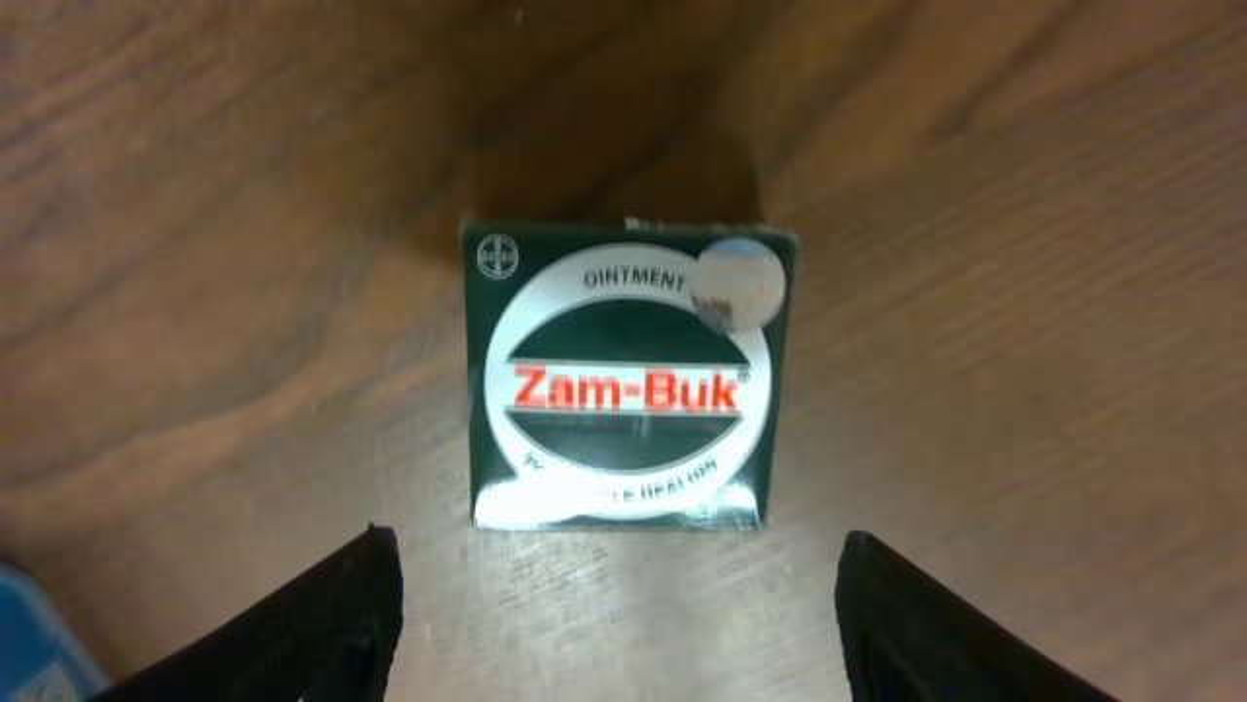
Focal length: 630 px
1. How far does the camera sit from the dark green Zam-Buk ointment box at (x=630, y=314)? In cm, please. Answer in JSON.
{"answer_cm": 11.9}
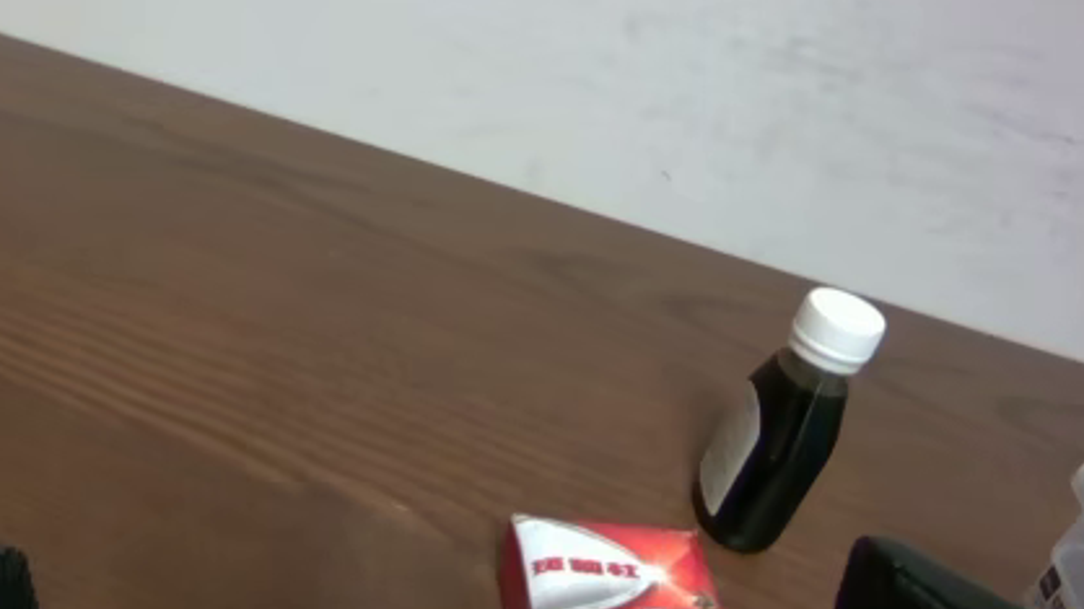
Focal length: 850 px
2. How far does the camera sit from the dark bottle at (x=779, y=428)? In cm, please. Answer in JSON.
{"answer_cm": 32.8}
